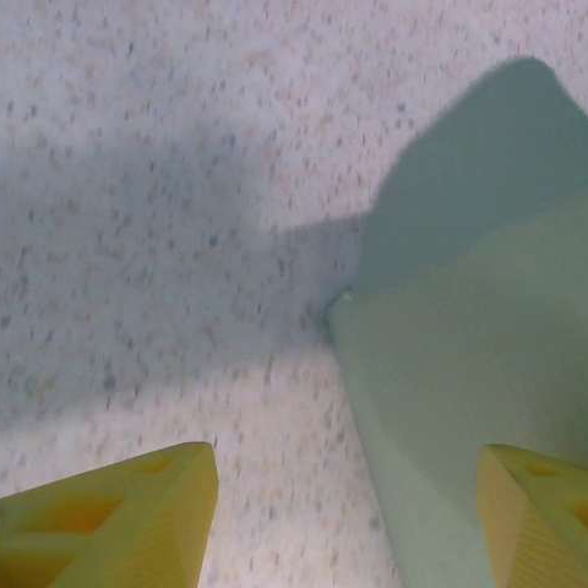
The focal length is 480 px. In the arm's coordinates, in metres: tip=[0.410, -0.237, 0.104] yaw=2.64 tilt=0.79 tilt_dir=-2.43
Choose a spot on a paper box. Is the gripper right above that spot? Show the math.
Paper box: at (535, 343)
Going straight down, the gripper lands at: (265, 443)
Error right in the image ≈ 0.033 m
Error up in the image ≈ 0.024 m
Image right, in the arm's axes = (cos(yaw), sin(yaw)) = (cos(2.64), sin(2.64)) = (-0.877, 0.481)
Image up, in the arm's axes = (-sin(yaw), cos(yaw)) = (-0.481, -0.877)
Move = error right · image right + error up · image up = 0.033 · (-0.877, 0.481) + 0.024 · (-0.481, -0.877) = (-0.040, -0.005) m
New position = tip + move = (0.410, -0.237) + (-0.040, -0.005) = (0.370, -0.242) m
Distance to move = √((-0.040)² + (-0.005)²) = 0.040 m
Lined up (within 0.02 m)? 0.040 ≥ 0.02, so no
